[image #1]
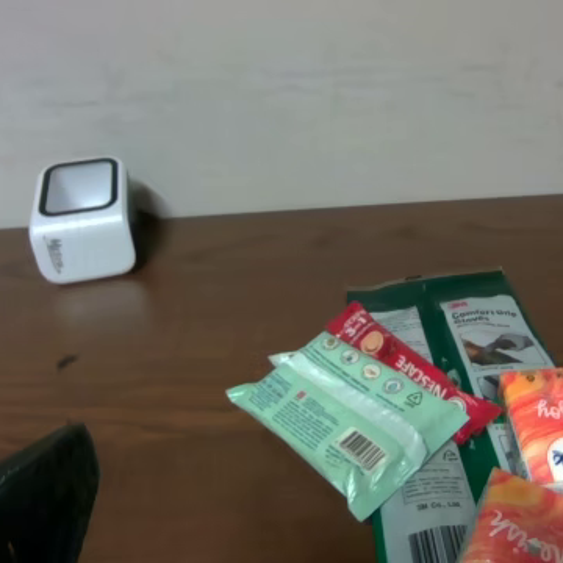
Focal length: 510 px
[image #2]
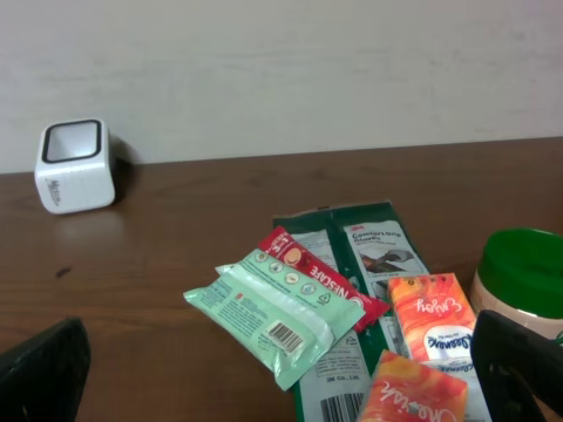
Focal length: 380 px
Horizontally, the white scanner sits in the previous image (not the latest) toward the left.
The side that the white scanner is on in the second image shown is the left.
